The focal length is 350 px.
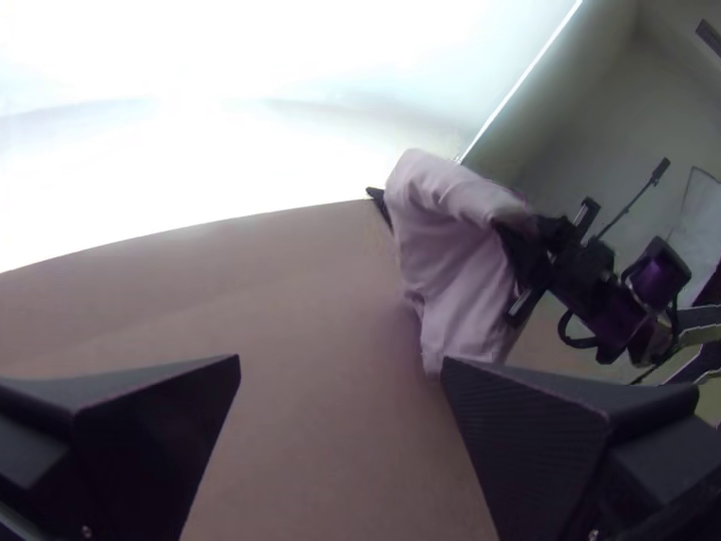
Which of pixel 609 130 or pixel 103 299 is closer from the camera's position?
pixel 103 299

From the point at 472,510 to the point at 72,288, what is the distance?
1.767 ft

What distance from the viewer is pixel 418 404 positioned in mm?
417

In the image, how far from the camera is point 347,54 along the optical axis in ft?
1.667

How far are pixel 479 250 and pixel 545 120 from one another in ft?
4.657

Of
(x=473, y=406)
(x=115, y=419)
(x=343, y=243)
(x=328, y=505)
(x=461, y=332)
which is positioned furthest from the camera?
(x=343, y=243)

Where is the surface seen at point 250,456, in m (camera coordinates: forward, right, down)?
(0.278, -0.101, 0.174)

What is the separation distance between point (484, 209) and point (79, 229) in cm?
53.8

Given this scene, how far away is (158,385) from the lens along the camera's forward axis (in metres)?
0.060

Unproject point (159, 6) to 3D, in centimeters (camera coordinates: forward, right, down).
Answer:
(26.0, -22.5, -31.0)

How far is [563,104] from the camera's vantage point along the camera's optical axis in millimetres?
1337

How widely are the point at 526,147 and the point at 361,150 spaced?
1202mm

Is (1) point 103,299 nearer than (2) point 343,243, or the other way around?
(1) point 103,299

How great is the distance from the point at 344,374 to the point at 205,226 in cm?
26.6

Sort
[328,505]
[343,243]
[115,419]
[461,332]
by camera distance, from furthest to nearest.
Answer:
[343,243], [461,332], [328,505], [115,419]

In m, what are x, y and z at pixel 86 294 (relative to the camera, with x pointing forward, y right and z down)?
(0.284, -0.292, 0.024)

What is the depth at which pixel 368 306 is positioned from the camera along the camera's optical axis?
1.602ft

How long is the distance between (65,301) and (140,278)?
9.6 centimetres

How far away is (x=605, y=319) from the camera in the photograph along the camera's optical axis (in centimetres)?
28.5

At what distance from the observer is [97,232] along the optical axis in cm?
39.2

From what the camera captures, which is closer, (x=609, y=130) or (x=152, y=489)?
(x=152, y=489)

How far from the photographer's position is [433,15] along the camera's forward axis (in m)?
0.526

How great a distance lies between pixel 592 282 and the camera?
11.09 inches
